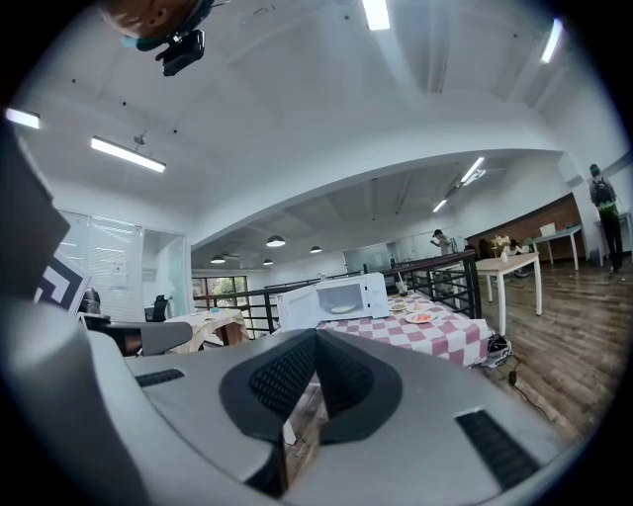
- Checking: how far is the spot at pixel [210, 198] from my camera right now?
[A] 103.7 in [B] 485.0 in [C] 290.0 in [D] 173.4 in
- A
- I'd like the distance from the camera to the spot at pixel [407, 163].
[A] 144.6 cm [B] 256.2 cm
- A
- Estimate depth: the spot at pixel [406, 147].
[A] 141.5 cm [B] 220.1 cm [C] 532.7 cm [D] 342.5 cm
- A
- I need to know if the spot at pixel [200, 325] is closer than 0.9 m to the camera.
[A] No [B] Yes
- A
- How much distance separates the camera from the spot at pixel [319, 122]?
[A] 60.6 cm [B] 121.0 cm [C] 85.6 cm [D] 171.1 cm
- D
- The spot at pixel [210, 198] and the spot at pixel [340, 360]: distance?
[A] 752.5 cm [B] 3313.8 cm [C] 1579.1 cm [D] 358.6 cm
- D
